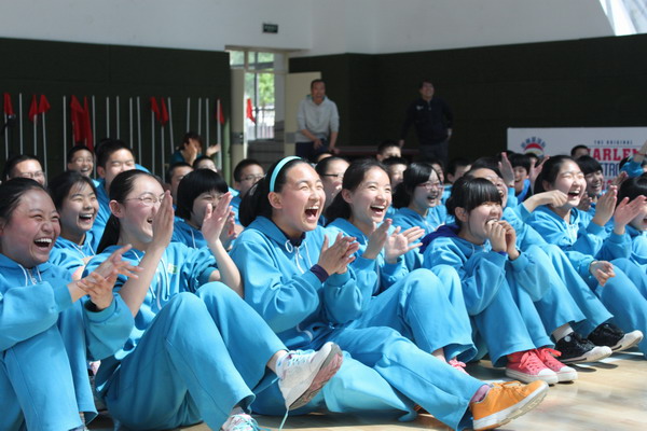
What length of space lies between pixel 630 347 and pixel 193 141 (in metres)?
5.35

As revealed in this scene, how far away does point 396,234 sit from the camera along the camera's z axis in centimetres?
354

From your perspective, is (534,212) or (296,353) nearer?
(296,353)

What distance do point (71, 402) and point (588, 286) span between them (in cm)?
260

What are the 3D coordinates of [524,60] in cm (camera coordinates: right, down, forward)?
(257, -198, 1163)

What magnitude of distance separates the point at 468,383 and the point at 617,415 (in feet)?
2.16

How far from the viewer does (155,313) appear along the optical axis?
3113 mm

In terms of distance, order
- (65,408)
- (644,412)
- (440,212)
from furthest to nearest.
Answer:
(440,212) → (644,412) → (65,408)

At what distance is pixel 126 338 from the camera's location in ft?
8.82

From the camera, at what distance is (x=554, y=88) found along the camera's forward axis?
11492 millimetres

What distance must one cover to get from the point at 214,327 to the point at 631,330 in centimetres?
231

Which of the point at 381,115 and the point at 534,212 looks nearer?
the point at 534,212

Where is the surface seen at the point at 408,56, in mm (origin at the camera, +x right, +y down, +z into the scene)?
(1179, -2216, 12695)

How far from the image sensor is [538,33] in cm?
1144

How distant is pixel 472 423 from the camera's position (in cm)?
292

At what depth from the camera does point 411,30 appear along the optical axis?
495 inches

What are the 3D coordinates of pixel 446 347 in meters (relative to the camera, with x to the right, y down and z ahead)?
(0.45, 0.48, 3.29)

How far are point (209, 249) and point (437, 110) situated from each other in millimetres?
8520

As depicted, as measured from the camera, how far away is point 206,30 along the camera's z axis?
11.7 metres

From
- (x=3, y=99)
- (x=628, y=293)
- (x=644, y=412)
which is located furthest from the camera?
(x=3, y=99)

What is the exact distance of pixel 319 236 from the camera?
11.3 ft

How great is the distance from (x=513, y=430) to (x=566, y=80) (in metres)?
9.06
